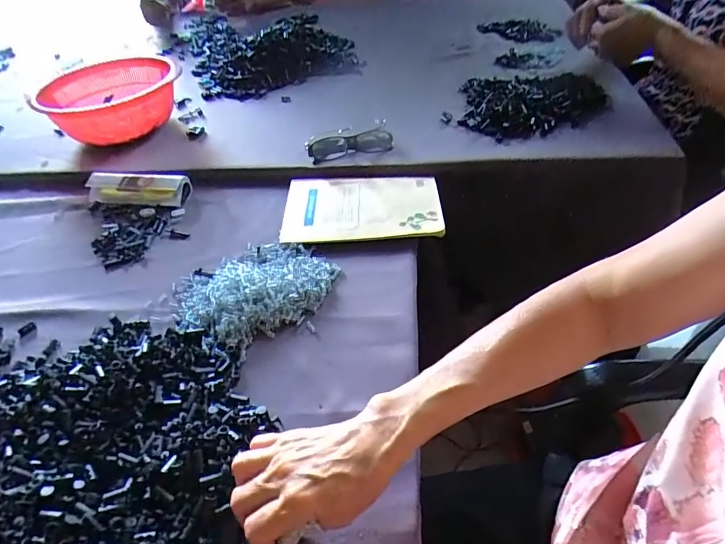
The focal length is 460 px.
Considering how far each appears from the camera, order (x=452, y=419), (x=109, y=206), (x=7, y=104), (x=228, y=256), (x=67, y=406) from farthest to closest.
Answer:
(x=7, y=104)
(x=109, y=206)
(x=228, y=256)
(x=67, y=406)
(x=452, y=419)

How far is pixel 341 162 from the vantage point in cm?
69.1

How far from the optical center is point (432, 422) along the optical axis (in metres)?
0.338

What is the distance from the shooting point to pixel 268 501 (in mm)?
315

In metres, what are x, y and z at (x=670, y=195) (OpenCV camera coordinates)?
(0.439, -0.109, 0.648)

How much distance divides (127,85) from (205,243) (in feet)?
1.901

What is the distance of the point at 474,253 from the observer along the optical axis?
0.675 m

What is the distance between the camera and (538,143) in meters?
0.685

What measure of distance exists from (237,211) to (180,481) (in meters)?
0.384

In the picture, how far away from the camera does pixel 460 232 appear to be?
0.655 m

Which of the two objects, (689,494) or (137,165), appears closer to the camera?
(689,494)

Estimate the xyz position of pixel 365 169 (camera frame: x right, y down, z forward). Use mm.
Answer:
(4, -155, 686)

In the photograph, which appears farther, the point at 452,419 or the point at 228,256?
the point at 228,256

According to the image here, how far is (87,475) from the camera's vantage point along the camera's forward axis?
375 millimetres

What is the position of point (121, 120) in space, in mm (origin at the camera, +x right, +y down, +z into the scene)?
(-416, -261, 786)

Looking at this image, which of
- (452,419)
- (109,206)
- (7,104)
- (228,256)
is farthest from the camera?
(7,104)

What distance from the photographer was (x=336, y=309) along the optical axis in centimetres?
50.9

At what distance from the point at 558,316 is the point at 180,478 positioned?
1.078ft

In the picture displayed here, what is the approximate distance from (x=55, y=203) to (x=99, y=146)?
13.4cm

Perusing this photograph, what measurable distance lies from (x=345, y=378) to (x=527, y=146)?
45.9 centimetres

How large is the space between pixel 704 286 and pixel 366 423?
0.250 metres

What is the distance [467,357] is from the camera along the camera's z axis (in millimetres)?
364

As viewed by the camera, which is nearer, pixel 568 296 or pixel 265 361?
pixel 568 296
